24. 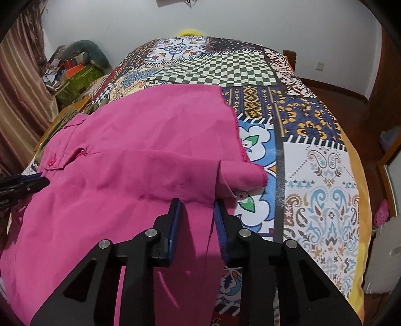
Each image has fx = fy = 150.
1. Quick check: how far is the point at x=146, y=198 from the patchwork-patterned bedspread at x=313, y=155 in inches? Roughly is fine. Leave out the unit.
7
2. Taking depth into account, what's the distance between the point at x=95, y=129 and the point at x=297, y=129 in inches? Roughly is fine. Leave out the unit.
11
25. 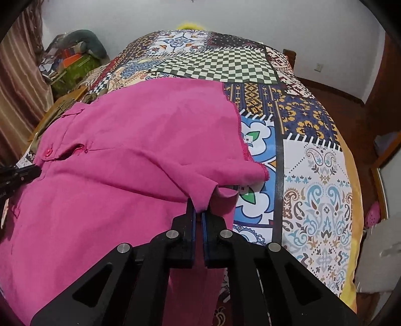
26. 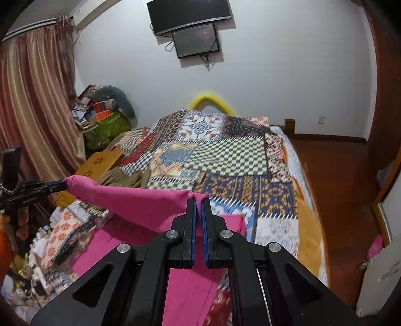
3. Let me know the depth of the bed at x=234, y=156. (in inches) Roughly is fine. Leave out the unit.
21
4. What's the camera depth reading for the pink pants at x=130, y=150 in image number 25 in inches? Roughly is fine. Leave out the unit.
5
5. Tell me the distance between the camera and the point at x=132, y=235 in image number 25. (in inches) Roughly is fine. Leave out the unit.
4
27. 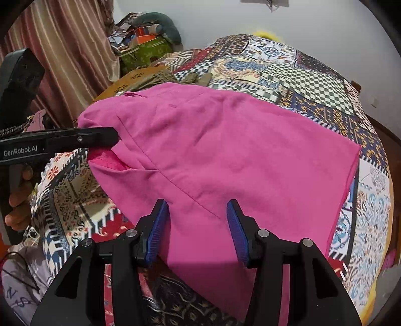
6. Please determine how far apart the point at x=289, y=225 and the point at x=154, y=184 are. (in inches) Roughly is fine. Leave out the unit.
5
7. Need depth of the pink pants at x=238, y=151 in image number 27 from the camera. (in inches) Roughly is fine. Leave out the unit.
6
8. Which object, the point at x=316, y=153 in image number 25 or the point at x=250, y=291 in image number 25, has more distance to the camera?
point at x=316, y=153 in image number 25
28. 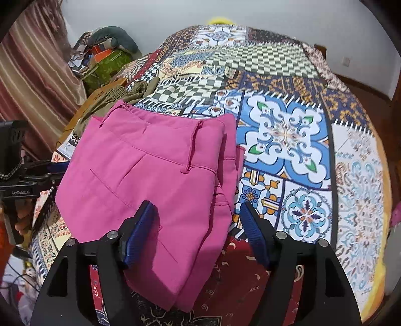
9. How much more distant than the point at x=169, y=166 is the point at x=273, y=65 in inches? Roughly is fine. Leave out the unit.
6
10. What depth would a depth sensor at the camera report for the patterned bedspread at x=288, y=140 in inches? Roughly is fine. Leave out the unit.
7
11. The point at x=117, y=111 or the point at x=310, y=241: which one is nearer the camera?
point at x=310, y=241
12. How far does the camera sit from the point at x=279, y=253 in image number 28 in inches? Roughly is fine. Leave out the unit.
2
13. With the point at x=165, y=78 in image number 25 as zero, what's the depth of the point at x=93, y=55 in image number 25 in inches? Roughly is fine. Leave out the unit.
30
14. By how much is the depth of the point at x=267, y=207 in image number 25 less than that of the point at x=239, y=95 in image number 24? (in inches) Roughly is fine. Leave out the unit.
4
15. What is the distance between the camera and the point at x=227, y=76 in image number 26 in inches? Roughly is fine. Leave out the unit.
50
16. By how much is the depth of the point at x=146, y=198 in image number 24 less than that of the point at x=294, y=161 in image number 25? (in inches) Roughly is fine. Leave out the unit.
1
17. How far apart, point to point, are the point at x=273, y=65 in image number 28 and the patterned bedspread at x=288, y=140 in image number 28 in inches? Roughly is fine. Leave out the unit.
9
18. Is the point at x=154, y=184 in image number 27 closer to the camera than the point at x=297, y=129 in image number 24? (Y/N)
Y
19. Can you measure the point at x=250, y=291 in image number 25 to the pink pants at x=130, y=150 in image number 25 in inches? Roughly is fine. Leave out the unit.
5
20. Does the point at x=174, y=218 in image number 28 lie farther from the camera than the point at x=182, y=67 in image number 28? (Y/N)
N
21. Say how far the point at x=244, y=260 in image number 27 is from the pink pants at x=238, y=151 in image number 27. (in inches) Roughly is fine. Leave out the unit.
4
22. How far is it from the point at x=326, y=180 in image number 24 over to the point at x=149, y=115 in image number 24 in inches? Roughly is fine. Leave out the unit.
9
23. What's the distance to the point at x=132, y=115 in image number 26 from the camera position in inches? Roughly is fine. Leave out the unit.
66
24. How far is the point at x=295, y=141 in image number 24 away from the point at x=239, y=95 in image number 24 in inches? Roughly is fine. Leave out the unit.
6
